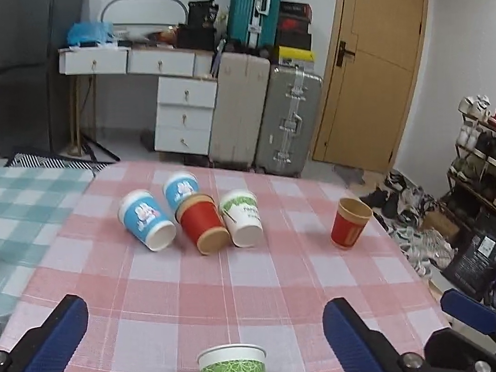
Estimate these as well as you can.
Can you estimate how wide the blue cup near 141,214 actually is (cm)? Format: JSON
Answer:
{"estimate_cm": 6.3}
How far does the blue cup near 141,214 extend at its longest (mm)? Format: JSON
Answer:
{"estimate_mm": 112}
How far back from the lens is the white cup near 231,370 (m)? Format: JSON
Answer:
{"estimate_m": 0.248}
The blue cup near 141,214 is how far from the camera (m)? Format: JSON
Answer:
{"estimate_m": 0.460}
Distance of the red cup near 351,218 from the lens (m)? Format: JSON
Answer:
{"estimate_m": 0.512}
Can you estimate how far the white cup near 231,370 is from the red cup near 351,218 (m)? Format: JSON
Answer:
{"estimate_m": 0.397}
